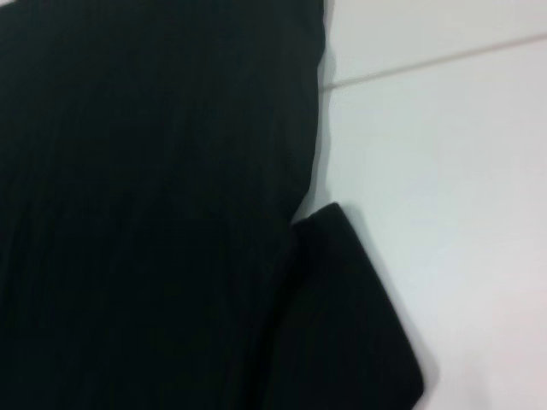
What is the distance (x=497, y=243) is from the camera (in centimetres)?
25.2

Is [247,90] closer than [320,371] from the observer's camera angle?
No

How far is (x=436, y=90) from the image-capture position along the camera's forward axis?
31.7 centimetres

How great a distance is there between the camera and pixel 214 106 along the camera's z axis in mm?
395

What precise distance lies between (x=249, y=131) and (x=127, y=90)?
5.87 inches

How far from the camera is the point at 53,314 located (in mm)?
344

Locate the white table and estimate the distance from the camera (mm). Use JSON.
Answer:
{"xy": [453, 214], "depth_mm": 269}

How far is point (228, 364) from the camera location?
27.2cm

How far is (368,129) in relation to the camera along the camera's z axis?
0.322 m

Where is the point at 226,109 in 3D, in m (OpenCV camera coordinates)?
(-0.039, -0.072, 0.387)

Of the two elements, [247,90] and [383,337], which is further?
[247,90]

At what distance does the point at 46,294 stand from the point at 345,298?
21.4cm

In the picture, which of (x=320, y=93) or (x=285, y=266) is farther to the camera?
(x=320, y=93)

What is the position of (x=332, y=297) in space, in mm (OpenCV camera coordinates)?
(28, 47, 269)

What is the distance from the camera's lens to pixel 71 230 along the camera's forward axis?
1.260 ft

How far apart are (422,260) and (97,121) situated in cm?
30.8

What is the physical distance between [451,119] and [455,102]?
0.48 inches

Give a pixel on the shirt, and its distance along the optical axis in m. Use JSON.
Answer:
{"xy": [155, 214], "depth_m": 0.357}

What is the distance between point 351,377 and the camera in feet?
0.798
